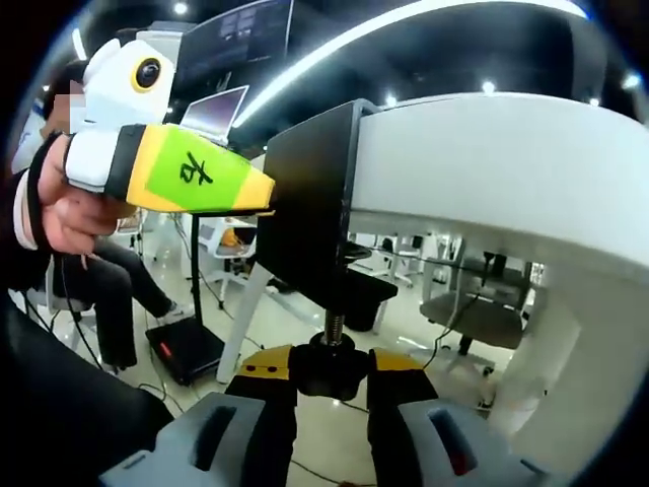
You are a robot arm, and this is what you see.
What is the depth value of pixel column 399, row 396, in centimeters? 6.0 centimeters
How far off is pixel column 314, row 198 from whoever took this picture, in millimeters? 57 millimeters
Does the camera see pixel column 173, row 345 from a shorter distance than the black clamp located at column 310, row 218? no
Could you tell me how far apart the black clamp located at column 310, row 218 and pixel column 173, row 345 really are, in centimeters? 106.2 centimeters
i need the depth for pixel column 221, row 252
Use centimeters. 126.1 centimeters
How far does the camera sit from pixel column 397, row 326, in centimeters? 147.6 centimeters
